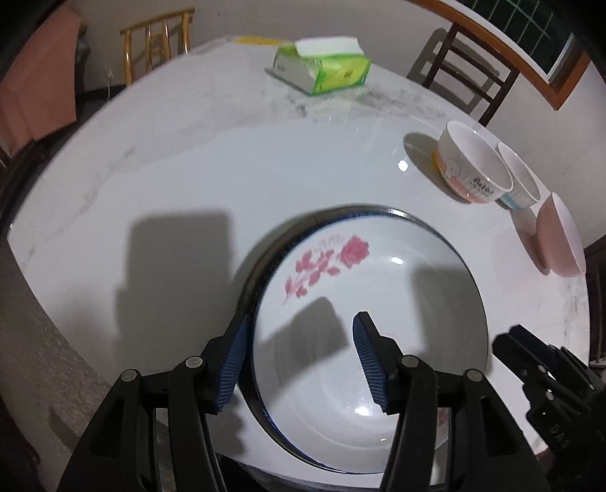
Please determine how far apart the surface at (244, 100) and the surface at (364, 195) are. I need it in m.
0.211 m
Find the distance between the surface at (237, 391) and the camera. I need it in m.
0.136 m
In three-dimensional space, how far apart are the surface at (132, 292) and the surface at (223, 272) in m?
0.081 m
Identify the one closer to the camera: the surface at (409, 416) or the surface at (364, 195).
the surface at (409, 416)
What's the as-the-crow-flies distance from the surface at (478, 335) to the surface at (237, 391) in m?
0.184 m
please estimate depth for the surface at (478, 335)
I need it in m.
0.137 m
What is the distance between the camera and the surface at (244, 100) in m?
0.258 m
